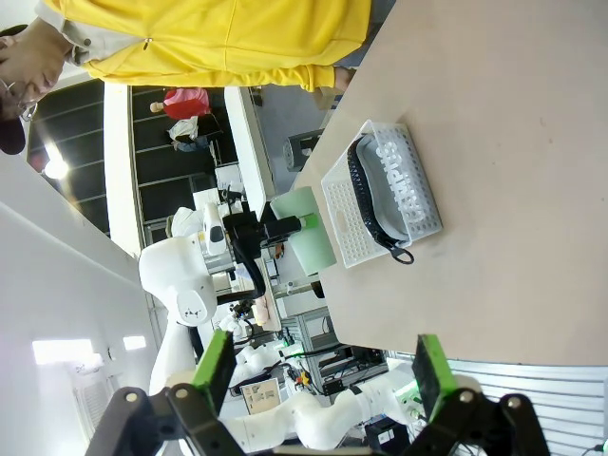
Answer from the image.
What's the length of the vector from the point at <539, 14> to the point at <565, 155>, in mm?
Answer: approx. 157 mm
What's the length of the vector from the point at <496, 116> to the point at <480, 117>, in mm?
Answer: approx. 26 mm
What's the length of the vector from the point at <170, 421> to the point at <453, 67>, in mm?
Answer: approx. 501 mm
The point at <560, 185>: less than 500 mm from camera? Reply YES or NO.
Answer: YES
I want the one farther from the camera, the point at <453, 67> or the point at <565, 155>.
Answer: the point at <453, 67>
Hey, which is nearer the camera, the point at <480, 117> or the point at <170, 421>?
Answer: the point at <170, 421>
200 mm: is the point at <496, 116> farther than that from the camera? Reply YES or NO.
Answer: YES
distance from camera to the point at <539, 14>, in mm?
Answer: approx. 245 mm
